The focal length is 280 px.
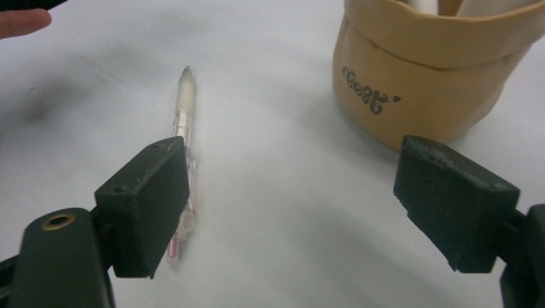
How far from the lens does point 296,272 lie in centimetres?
12.3

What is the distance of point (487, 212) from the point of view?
66 millimetres

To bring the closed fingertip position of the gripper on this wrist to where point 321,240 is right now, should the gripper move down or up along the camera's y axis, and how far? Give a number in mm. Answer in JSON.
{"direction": "down", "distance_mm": 34}

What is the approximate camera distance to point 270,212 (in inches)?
5.59

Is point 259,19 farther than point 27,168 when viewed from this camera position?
Yes

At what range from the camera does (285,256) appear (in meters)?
0.128

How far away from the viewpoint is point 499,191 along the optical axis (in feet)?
0.212

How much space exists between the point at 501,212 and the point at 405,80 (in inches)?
2.48

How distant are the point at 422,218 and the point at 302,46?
0.170 m

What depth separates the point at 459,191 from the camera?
0.236ft

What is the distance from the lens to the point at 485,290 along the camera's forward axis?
0.356 feet

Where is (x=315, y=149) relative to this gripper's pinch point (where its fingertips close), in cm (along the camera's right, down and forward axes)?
(1.6, -0.9, 4.8)

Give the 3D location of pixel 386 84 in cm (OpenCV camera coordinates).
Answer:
(4.9, -3.0, 11.9)

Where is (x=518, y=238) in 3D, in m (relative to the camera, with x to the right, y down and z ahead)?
(0.056, 0.019, 0.063)

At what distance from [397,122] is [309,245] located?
70mm

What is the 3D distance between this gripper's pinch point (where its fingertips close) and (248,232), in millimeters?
45

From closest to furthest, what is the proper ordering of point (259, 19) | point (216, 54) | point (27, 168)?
point (27, 168) → point (216, 54) → point (259, 19)

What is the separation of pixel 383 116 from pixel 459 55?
4.1 cm

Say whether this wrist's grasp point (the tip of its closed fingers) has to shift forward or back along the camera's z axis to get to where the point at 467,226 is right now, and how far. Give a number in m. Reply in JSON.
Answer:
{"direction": "back", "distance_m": 0.043}

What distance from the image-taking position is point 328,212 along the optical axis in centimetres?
13.7

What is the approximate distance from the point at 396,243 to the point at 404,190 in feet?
0.139

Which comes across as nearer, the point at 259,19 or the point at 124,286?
the point at 124,286

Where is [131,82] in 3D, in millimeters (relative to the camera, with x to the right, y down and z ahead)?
(-114, -58, 226)

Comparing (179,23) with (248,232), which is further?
(179,23)

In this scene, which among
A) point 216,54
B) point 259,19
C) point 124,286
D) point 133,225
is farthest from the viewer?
point 259,19

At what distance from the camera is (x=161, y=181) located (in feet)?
0.253

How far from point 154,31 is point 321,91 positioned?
0.610 feet
